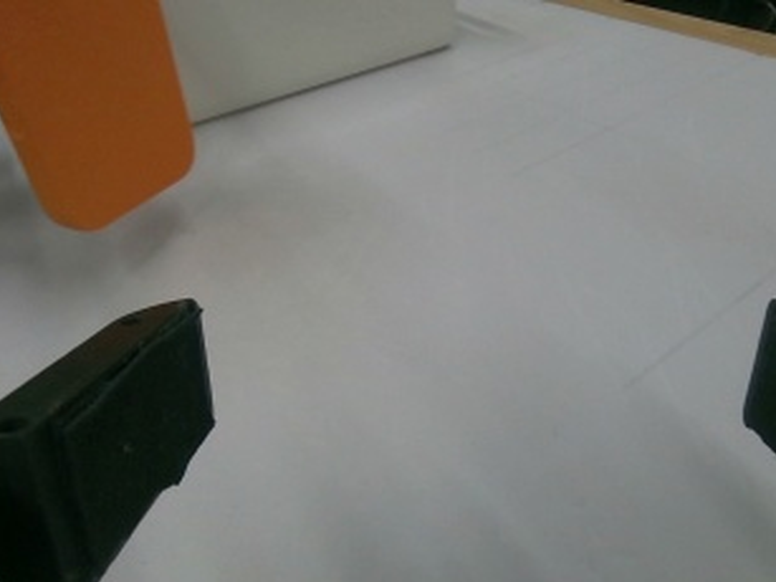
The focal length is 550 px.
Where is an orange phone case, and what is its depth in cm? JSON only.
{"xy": [72, 56], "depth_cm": 18.1}
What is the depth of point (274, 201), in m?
0.270
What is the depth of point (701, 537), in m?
0.140
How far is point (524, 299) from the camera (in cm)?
20.7
